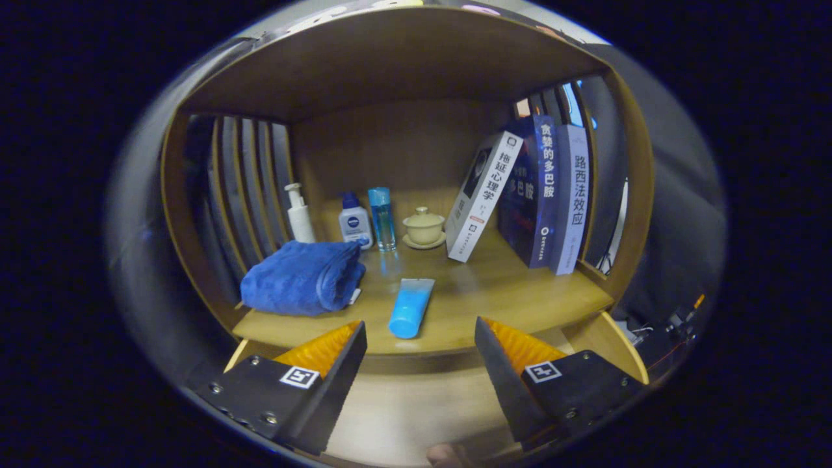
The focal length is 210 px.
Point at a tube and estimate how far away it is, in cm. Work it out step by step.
Position in the image: (410, 307)
Opposite edges: (394, 302), (425, 311)
Size in pixels = sqrt((425 - 394)^2 + (311 - 302)^2) = 32 px
Physical size ≈ 3.5 cm
Depth = focal length * physical size / size in pixels = 210 * 3.5 / 32 = 23.0 cm
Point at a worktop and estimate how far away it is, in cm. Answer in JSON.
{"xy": [494, 296], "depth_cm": 25.9}
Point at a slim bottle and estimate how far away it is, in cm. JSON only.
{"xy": [381, 218], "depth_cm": 42.1}
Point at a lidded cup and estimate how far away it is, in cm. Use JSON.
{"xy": [424, 227], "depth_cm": 40.6}
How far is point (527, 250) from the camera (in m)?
0.311
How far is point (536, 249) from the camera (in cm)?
28.9
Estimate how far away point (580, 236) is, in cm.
24.7
